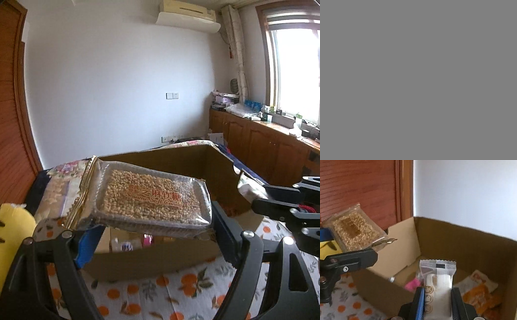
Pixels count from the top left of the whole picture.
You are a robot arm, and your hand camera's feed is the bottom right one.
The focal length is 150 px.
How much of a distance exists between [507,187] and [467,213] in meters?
0.648

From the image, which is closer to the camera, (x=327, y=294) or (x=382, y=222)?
(x=327, y=294)

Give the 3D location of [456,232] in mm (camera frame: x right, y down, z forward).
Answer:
(95, -19, 369)

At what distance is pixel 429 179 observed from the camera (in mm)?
2098

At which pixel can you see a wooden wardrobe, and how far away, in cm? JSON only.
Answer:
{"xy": [347, 163], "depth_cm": 75.7}

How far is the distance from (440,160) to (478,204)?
0.813 meters

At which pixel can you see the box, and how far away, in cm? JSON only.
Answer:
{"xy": [465, 241], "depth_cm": 36.2}

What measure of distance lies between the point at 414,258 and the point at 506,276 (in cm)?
26.1

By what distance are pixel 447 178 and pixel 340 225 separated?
6.587 feet

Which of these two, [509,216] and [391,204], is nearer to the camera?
[391,204]

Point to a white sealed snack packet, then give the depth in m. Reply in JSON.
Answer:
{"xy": [438, 293], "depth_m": 0.109}

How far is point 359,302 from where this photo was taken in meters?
0.306

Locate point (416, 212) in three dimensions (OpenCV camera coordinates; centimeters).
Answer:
(-4.1, -44.7, 244.8)

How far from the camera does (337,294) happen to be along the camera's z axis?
323 mm

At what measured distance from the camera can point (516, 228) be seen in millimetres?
1635

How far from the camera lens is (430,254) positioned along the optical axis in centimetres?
44.7

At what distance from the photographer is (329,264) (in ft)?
0.348

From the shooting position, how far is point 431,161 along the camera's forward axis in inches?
77.16

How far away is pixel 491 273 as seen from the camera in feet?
1.121

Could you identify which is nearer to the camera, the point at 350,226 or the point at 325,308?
the point at 350,226
